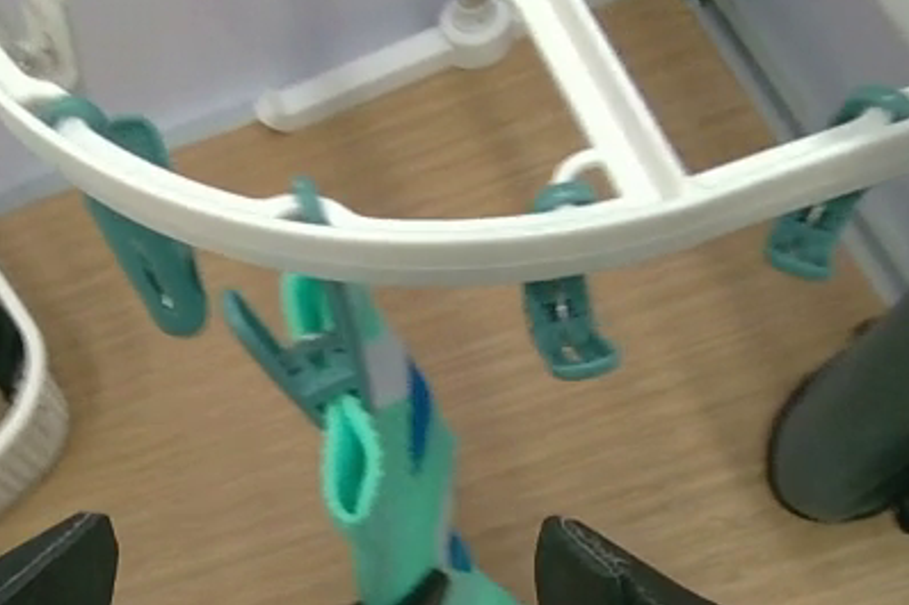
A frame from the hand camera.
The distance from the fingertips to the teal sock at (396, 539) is 6 inches.
